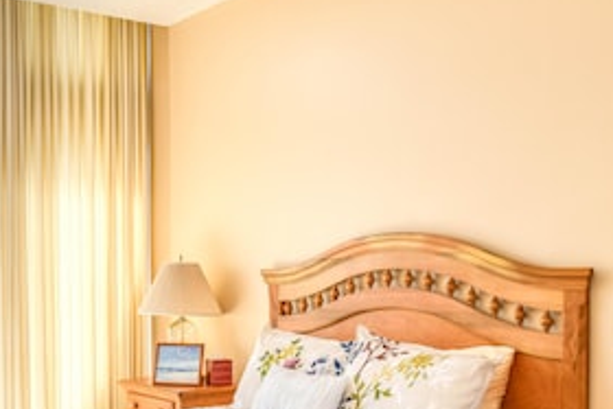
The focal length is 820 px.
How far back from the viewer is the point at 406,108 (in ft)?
12.1

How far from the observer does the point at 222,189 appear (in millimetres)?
4667

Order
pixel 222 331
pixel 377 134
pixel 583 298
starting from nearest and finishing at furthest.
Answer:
pixel 583 298
pixel 377 134
pixel 222 331

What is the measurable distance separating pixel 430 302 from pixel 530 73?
953mm

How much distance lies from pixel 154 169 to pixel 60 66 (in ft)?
2.76

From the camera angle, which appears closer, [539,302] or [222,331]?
[539,302]

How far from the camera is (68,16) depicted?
4884mm

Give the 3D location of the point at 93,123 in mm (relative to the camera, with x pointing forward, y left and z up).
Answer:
(4900, 1284, 484)

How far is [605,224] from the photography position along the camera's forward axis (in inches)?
118

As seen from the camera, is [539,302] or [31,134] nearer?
[539,302]

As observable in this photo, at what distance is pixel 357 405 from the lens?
3062 millimetres

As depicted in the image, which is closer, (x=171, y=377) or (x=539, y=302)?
(x=539, y=302)

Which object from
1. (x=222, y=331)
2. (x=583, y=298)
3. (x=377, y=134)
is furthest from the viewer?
(x=222, y=331)

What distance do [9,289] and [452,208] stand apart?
2492 millimetres

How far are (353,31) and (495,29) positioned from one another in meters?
0.77

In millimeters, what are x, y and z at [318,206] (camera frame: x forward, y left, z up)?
(4059, -50, -17)

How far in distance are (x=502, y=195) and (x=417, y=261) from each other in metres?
0.44

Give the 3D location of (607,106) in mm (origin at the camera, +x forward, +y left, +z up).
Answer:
(3034, -1021, 326)

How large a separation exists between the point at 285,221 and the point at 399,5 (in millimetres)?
1174

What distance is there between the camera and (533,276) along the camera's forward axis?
10.2ft

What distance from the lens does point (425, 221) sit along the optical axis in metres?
3.56

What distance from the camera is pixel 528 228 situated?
3.21 m

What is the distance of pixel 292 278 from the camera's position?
4.08m
